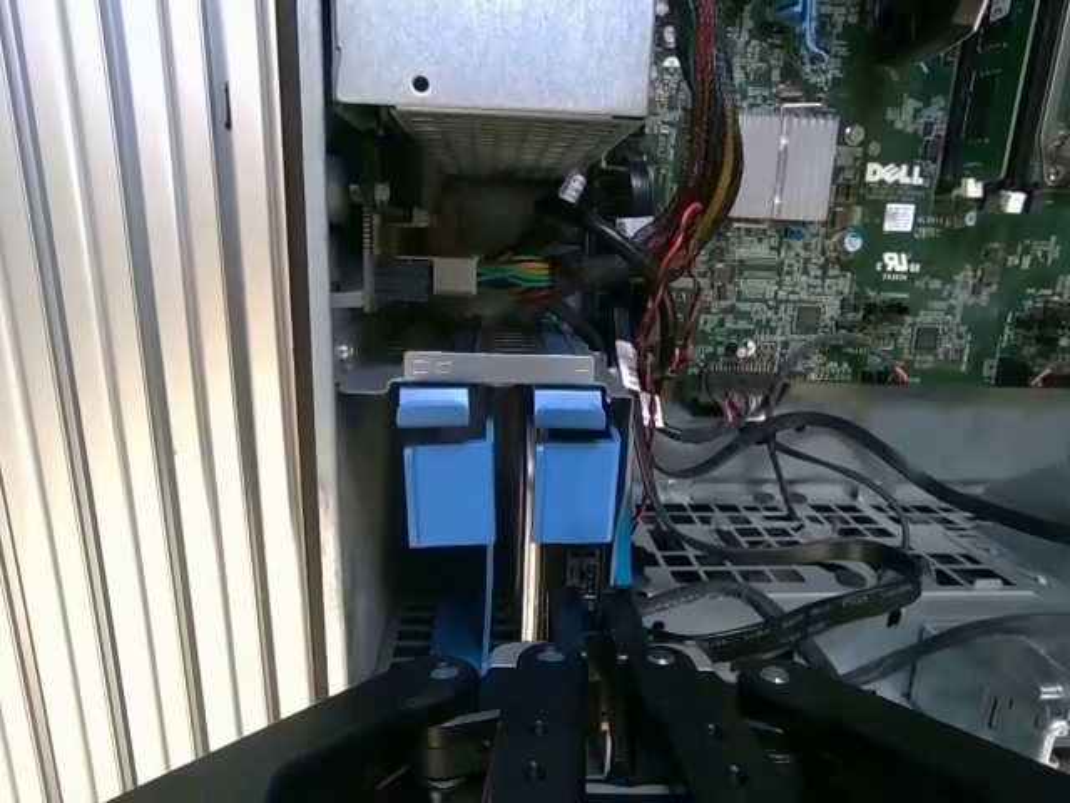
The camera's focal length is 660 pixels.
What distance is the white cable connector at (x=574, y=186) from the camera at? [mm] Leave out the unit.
242
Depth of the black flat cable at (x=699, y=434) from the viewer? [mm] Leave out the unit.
299
